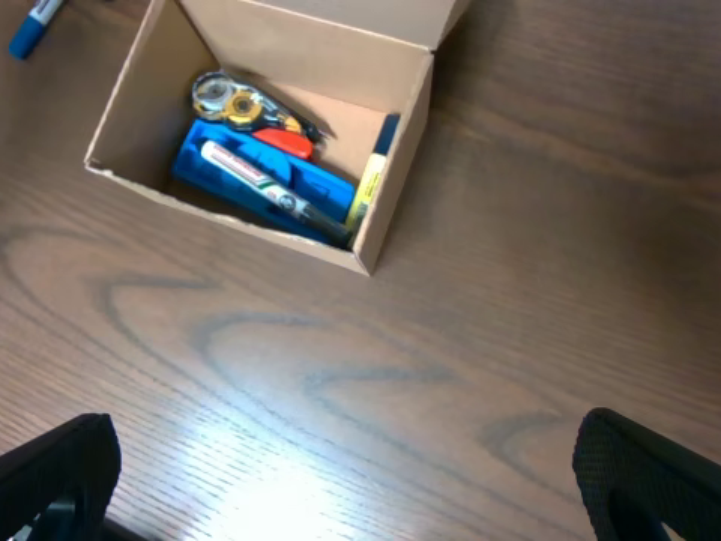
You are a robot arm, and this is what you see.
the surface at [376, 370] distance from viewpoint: 37.0 cm
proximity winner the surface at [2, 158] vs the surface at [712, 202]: The surface at [712, 202]
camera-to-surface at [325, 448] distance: 36.5 cm
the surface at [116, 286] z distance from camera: 39.8 cm
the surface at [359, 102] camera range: 39.6 cm
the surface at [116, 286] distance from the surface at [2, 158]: 16.9 cm
